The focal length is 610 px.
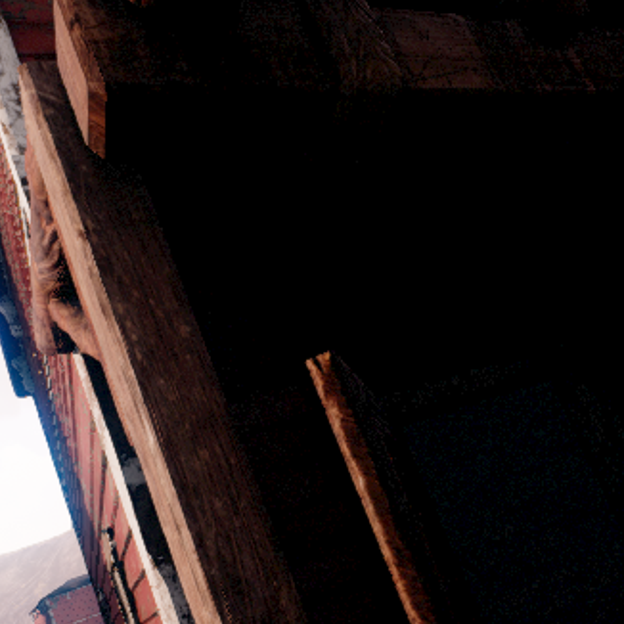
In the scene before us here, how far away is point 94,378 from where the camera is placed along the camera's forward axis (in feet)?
9.50

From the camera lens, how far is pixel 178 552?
3.24 feet

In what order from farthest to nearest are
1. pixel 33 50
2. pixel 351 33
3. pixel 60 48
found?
pixel 33 50 → pixel 351 33 → pixel 60 48

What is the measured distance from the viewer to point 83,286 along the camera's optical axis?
1223 mm

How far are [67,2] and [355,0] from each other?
1.69 ft

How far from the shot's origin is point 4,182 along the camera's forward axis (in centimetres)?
443

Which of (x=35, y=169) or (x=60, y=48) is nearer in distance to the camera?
(x=60, y=48)

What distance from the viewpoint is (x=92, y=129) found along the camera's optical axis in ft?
3.67

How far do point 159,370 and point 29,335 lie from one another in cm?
619

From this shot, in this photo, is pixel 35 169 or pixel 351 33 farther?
pixel 35 169

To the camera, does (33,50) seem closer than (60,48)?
No

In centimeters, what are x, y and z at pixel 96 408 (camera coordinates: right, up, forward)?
(-97, -47, 290)

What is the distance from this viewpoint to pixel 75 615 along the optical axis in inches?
1523

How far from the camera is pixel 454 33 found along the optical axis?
4.67 ft

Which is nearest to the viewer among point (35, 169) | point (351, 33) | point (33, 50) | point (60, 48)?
point (60, 48)

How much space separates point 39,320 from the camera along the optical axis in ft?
8.29

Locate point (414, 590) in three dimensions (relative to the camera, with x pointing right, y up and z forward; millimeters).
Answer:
(281, -764, 1547)

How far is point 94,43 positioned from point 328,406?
104 centimetres

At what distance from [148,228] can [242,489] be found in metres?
0.51

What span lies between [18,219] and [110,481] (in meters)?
1.78

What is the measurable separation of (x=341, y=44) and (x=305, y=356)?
2223 millimetres

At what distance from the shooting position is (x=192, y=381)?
107 centimetres

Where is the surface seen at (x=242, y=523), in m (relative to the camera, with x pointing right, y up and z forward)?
(-0.11, -0.35, 0.97)
